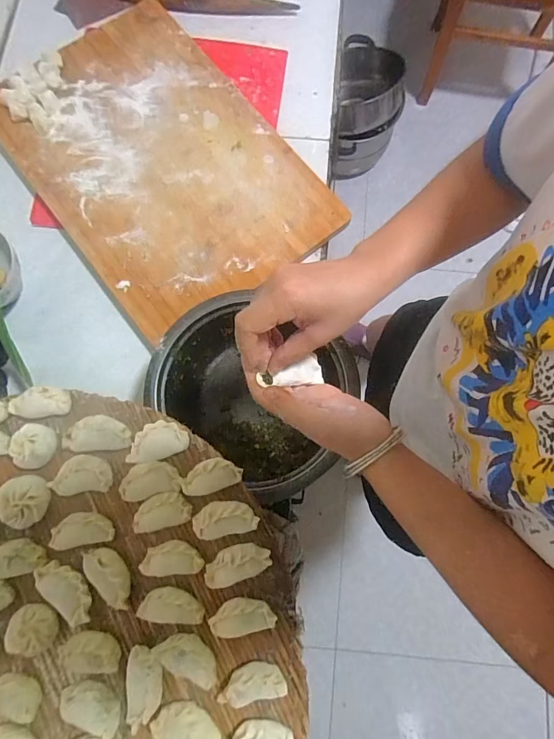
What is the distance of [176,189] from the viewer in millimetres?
683

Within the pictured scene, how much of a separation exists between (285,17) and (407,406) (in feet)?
2.629

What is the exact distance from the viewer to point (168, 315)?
62.4 cm

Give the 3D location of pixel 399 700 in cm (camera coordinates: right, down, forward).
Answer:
(35.3, 93.8, 114.2)

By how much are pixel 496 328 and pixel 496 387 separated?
42 mm

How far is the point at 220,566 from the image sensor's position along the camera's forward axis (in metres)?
0.384

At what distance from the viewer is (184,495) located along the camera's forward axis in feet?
1.345

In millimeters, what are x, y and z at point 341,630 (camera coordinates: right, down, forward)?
(193, 757, 1182)

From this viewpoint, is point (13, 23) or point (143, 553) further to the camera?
point (13, 23)

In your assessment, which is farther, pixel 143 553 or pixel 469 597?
pixel 143 553

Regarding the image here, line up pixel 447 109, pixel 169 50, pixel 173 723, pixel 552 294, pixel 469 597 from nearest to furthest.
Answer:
pixel 552 294 → pixel 469 597 → pixel 173 723 → pixel 169 50 → pixel 447 109

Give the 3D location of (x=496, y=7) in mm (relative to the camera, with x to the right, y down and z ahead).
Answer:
(687, -1127, 1213)

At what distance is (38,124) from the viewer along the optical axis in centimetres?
72.3

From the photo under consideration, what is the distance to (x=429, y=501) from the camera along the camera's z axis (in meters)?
0.299

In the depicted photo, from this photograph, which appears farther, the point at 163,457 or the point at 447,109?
the point at 447,109

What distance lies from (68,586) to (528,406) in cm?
41.9

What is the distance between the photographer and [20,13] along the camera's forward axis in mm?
830

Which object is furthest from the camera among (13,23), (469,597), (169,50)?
(13,23)

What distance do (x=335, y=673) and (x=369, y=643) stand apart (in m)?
0.125

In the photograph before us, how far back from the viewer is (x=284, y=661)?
38.3cm

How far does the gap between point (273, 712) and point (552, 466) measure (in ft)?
1.101

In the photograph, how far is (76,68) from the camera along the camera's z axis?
0.750 meters

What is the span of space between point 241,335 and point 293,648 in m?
0.295
